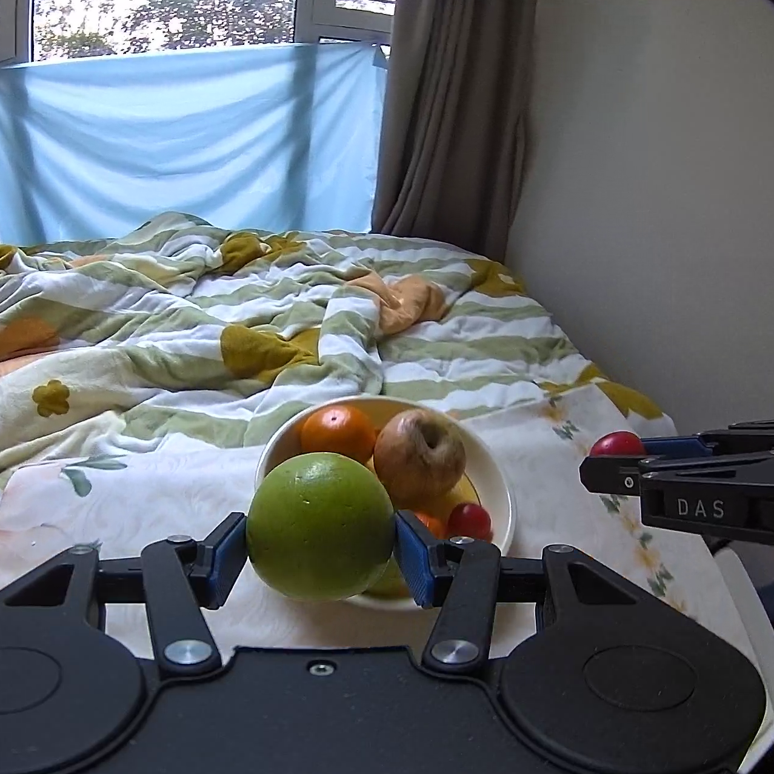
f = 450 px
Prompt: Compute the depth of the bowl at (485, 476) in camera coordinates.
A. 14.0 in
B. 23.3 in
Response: A.

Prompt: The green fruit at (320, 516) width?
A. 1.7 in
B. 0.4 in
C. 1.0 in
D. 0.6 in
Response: A.

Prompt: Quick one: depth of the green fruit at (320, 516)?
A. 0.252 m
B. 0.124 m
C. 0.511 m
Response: B.

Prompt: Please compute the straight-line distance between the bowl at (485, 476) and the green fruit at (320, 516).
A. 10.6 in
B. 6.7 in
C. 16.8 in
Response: A.

